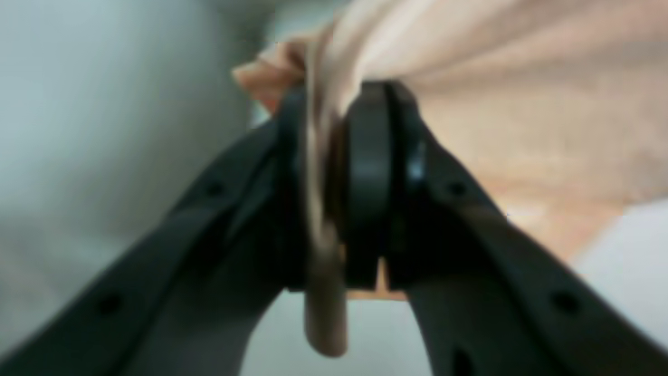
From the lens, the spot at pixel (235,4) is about six hundred sixty-one millimetres away.
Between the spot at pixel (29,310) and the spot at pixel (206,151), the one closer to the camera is the spot at pixel (29,310).
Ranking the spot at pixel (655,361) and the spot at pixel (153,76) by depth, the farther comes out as the spot at pixel (153,76).
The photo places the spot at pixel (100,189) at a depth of five hundred sixty-five millimetres.
